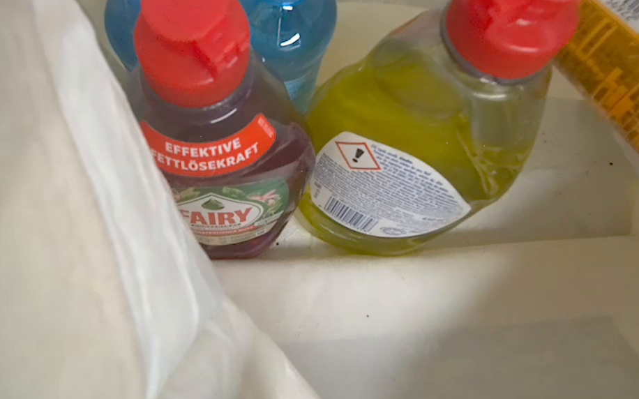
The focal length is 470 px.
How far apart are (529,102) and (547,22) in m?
0.034

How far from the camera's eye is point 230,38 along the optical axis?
108mm

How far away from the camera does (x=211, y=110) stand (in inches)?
4.91

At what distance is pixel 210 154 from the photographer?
14.1cm

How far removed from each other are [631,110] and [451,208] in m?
0.068

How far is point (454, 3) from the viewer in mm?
135

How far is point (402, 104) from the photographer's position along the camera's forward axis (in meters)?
0.172

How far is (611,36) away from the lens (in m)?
0.178

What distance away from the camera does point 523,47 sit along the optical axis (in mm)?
128

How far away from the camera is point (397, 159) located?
191 mm

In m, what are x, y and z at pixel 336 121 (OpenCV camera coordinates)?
(0.006, -0.031, 0.198)

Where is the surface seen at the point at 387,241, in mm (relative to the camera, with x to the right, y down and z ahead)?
(33, 20, 262)

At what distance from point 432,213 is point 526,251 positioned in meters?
0.120

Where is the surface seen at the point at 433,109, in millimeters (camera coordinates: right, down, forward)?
(36, -29, 164)

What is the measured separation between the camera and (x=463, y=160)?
0.601 ft

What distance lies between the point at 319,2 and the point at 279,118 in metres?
0.060
